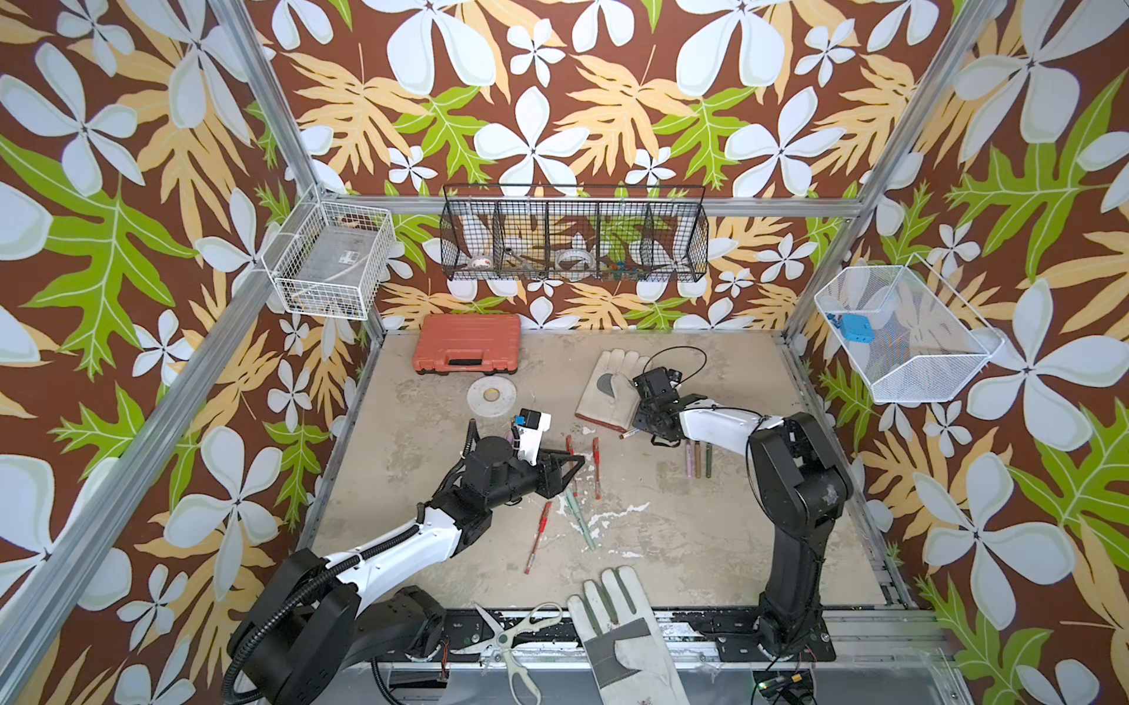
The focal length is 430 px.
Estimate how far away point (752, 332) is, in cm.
127.3
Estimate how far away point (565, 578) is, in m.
0.822
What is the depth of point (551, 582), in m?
0.820
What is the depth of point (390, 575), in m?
0.498
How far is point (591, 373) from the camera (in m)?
1.123
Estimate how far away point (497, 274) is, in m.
0.918
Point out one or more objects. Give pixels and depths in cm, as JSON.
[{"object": "red gel pen", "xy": [596, 455], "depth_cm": 97.8}, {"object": "red plastic tool case", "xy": [444, 343], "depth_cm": 112.9}, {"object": "red gel pen", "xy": [548, 507], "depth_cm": 90.7}, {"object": "white tape roll in basket", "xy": [574, 261], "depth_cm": 110.0}]
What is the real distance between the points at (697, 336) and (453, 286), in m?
0.688
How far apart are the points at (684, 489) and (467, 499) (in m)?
0.494
